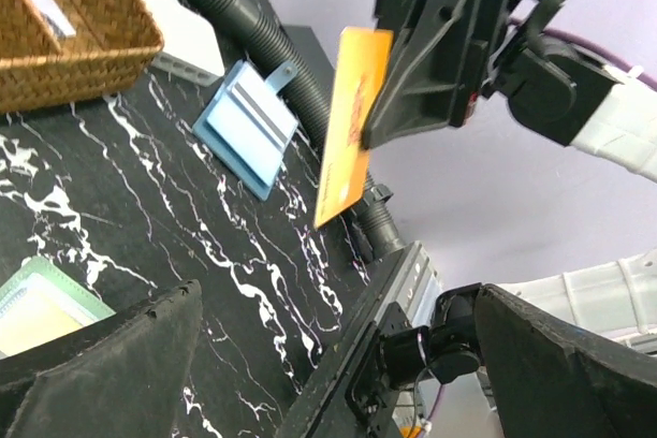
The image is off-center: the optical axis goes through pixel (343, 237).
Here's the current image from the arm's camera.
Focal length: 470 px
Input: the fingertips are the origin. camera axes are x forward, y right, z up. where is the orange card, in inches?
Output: [2.1, 0.4, 3.7]
